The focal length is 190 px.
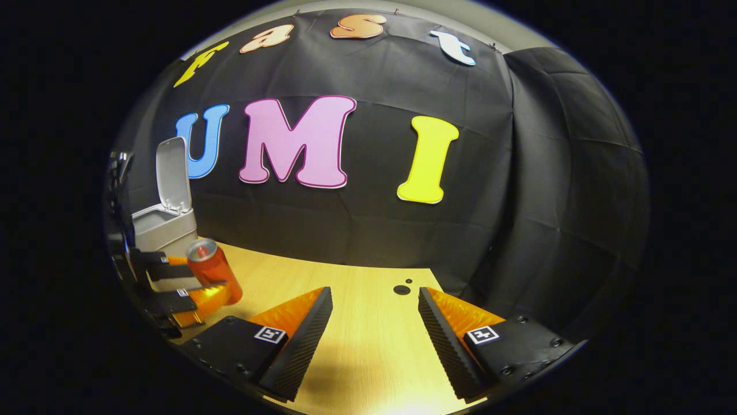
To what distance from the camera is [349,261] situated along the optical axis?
65.1 cm

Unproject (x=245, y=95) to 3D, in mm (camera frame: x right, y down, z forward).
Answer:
(-404, -426, 358)

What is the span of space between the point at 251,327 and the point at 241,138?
59.5 cm

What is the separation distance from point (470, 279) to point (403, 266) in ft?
1.170

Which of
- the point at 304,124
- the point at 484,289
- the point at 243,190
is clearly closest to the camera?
the point at 304,124

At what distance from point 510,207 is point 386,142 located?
0.546 meters

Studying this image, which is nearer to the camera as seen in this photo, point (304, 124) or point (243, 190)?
point (304, 124)

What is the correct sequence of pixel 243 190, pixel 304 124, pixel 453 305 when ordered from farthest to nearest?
pixel 243 190
pixel 304 124
pixel 453 305

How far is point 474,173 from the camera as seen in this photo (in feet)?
1.796

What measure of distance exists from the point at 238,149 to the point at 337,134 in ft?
1.075

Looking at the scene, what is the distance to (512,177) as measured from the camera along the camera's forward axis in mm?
550

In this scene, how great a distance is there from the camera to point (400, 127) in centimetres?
46.9

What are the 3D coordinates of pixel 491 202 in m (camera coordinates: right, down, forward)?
(0.463, -0.046, 0.599)

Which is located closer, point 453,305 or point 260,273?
point 453,305

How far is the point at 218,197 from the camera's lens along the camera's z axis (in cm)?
48.7

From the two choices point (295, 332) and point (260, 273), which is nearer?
point (295, 332)

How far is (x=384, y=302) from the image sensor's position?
0.482m

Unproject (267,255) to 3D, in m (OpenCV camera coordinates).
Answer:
(-0.408, 0.189, 0.619)

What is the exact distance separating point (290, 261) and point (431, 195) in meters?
0.565

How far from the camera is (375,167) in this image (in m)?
0.511

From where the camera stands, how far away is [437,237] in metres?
0.635

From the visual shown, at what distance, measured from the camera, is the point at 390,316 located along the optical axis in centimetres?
42.5

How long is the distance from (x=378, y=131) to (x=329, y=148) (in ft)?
0.486
